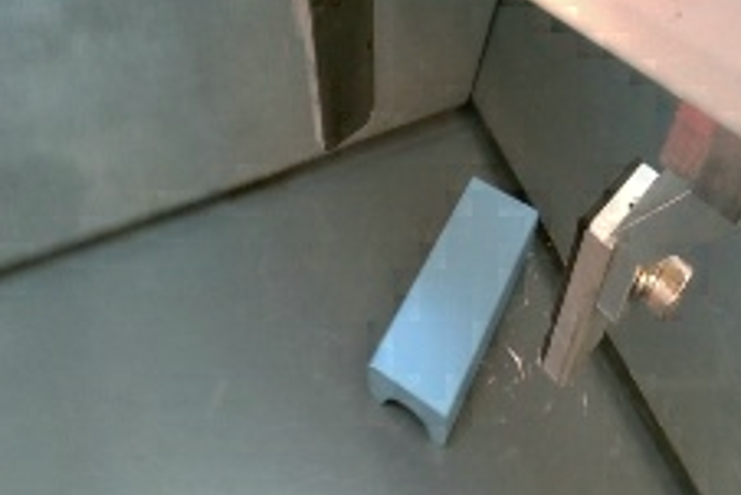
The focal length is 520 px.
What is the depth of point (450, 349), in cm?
22.3
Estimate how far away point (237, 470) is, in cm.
22.2
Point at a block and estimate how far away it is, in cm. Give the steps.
Pixel: (434, 349)
Edges: (414, 289), (493, 328)
Apparent size = sqrt((493 - 414)^2 + (328 - 289)^2) = 88 px
Real size: about 3.8 cm
Depth = focal length * real size / apparent size = 520 * 3.8 / 88 = 22.5 cm
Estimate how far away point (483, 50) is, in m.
0.314
